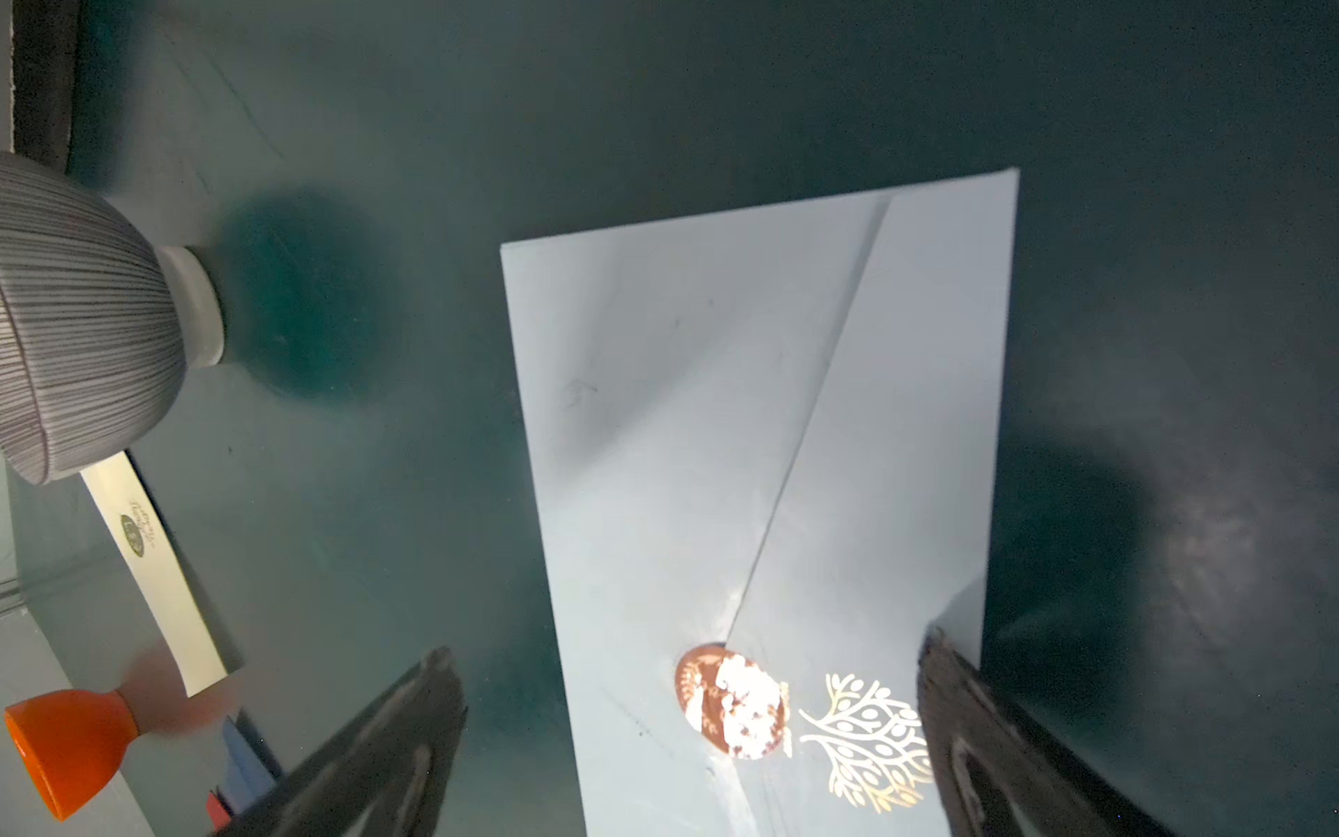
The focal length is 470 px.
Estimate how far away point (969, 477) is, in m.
0.087
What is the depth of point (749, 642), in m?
0.116
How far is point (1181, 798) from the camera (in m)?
0.084
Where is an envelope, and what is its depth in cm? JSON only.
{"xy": [727, 466], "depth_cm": 10.9}
